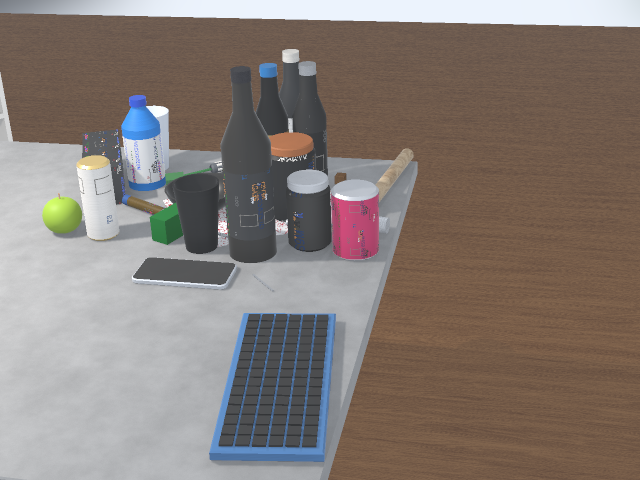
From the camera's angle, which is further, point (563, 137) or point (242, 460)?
point (563, 137)

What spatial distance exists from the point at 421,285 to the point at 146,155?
153.4 centimetres

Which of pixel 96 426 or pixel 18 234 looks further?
pixel 18 234

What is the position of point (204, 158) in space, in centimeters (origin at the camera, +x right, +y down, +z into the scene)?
(-22.7, -16.0, 191.5)

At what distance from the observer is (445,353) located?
2.766 meters

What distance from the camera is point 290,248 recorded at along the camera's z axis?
5.123 feet

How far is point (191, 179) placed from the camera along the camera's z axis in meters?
1.555

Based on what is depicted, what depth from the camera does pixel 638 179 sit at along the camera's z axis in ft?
12.478

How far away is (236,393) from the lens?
1.187 meters

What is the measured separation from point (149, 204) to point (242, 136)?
0.320 m

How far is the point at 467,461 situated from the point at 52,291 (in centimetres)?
125.5

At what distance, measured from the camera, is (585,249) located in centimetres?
329.9

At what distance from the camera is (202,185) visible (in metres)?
1.560

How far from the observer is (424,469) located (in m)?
2.329

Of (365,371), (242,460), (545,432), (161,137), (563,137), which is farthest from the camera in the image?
(563,137)

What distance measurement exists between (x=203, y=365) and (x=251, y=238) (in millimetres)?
286

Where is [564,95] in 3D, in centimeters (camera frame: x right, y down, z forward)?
(118.5, -70.1, 471.8)
